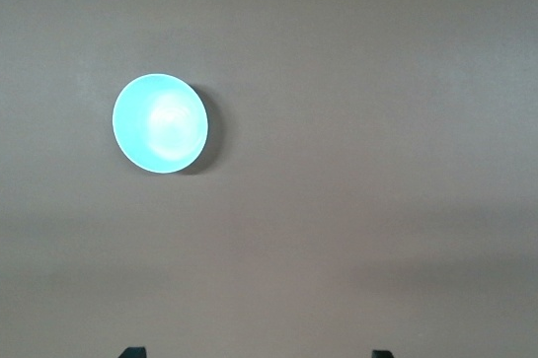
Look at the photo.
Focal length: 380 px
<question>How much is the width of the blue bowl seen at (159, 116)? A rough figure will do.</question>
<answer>Approximately 5 inches.</answer>
